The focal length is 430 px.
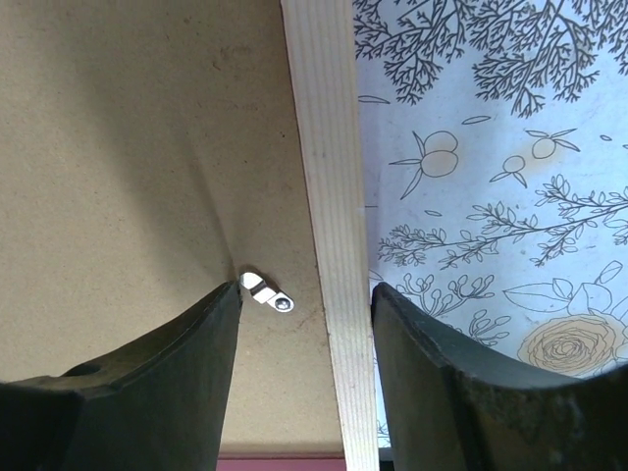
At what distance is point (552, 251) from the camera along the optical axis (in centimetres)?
14.7

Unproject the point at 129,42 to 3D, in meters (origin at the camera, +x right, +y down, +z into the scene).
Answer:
(-0.047, -0.049, 0.107)

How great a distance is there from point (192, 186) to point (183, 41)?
4.1 cm

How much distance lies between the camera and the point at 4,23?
105 millimetres

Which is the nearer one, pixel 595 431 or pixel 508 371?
pixel 595 431

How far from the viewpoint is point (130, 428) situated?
0.060 m

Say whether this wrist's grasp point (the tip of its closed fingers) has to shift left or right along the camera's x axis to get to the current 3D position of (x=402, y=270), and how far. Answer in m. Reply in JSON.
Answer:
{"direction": "right", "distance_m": 0.036}

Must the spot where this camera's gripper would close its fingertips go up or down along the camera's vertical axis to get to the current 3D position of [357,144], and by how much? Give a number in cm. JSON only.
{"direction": "up", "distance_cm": 4.6}

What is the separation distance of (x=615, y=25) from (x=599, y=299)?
9.7 cm

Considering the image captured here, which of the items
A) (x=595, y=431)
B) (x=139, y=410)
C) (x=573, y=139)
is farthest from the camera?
(x=573, y=139)

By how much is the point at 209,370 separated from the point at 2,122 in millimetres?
93

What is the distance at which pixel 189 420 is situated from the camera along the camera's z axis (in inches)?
3.42

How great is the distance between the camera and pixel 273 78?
4.45 inches

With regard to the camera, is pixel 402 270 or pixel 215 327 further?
pixel 402 270

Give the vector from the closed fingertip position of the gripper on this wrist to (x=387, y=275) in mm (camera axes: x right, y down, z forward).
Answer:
(30, -5, 7)

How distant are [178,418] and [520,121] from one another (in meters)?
0.117

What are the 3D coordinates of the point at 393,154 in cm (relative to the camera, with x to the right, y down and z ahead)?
(2.4, -2.5, 13.0)

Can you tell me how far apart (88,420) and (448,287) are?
5.25 inches

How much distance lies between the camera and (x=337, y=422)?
197mm

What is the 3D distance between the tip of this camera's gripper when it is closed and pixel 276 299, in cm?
1.3

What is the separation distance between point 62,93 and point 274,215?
0.224ft

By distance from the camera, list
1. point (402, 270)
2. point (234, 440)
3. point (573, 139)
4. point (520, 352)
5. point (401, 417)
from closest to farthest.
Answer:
1. point (401, 417)
2. point (573, 139)
3. point (402, 270)
4. point (520, 352)
5. point (234, 440)

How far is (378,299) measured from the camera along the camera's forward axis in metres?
0.132

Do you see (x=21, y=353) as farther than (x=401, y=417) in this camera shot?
Yes

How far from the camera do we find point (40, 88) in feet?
0.372

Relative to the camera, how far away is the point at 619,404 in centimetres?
3.5

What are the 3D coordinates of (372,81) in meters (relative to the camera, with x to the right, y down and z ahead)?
(0.016, -0.043, 0.118)
